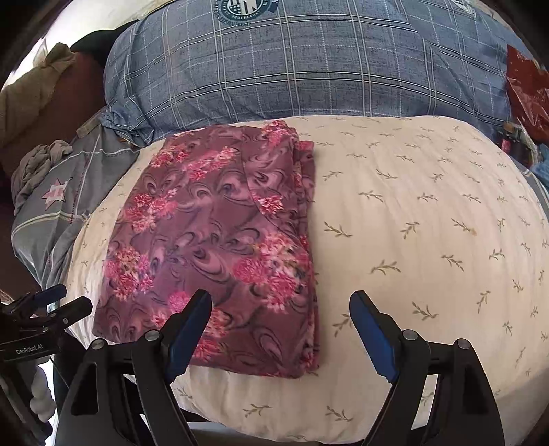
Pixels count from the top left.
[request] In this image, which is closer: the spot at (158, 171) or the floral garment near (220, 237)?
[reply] Looks like the floral garment near (220, 237).
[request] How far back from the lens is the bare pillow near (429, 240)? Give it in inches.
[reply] 6.2 in from the camera.
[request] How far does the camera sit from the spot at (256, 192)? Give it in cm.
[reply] 17.0 cm, roughly.
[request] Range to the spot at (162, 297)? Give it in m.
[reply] Depth: 0.140 m.
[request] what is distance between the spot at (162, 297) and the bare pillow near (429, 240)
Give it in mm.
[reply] Somewhere around 231 mm.
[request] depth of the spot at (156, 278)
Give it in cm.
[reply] Somewhere near 14.8 cm.
